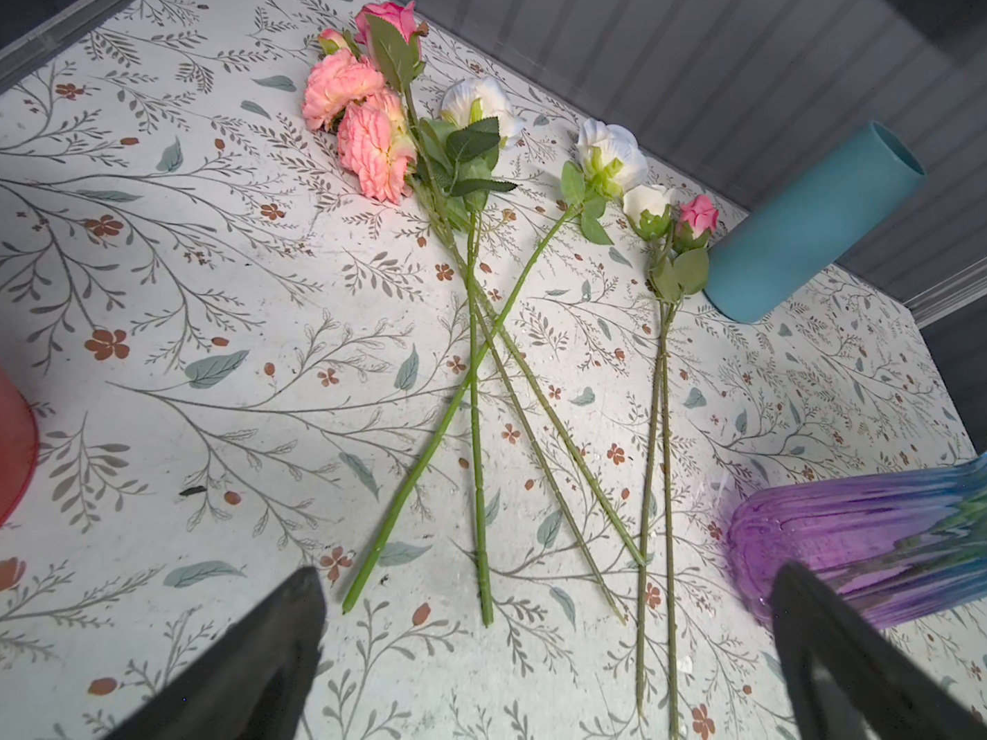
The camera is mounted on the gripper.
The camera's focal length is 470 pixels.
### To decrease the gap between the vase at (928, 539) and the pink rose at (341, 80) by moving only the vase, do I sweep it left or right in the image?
left

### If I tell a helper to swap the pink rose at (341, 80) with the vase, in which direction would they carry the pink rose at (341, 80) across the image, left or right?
right

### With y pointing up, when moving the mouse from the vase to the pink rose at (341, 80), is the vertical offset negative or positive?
positive

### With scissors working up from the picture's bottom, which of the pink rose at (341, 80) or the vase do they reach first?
the vase

